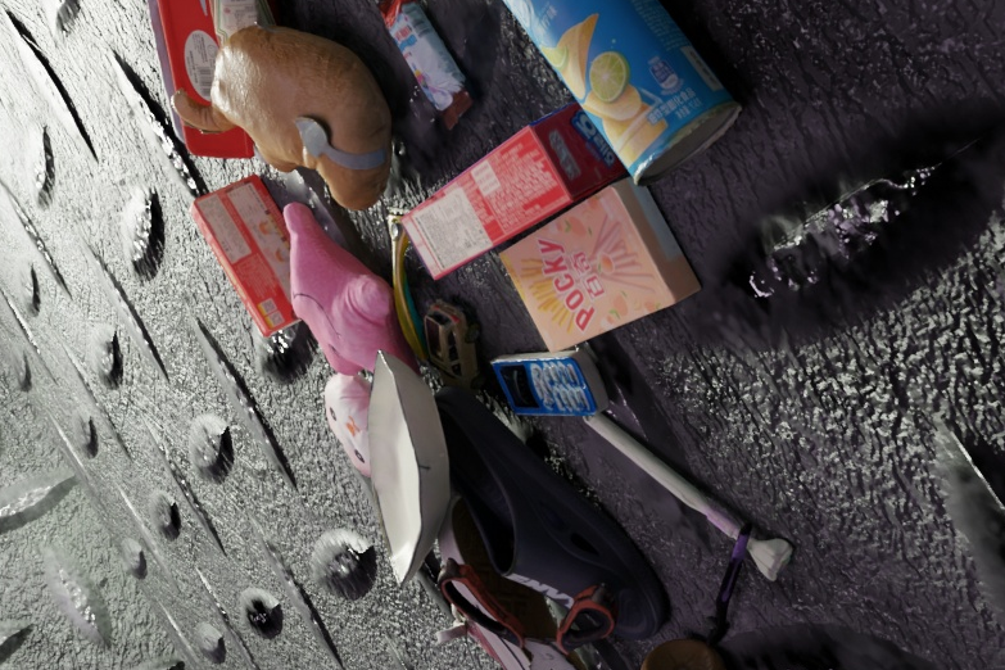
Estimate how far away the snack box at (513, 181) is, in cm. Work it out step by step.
Edge pixels: (413, 244), (603, 135)
True size parallel to the image plane ≈ 15.0 cm
Size in pixels = √((603 - 413)² + (244 - 135)²) = 219 px
Focal length ≈ 1180 px
Distance from the camera = focal length × true size / size in pixels = 1180 × 15.0 / 219 = 80.8 cm
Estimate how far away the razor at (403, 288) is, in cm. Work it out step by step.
Edge pixels: (394, 209), (418, 360)
True size parallel to the image plane ≈ 12.7 cm
Size in pixels = √((418 - 394)² + (360 - 209)²) = 153 px
Distance from the camera = focal length × true size / size in pixels = 1180 × 12.7 / 153 = 97.9 cm
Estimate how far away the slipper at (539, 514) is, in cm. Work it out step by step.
Edge pixels: (438, 412), (670, 616)
True size parallel to the image plane ≈ 25.4 cm
Size in pixels = √((670 - 438)² + (616 - 412)²) = 309 px
Distance from the camera = focal length × true size / size in pixels = 1180 × 25.4 / 309 = 97.0 cm
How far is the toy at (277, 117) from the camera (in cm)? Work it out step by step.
Edge pixels: (177, 91), (379, 199)
True size parallel to the image plane ≈ 18.6 cm
Size in pixels = √((379 - 177)² + (199 - 91)²) = 229 px
Distance from the camera = focal length × true size / size in pixels = 1180 × 18.6 / 229 = 95.8 cm
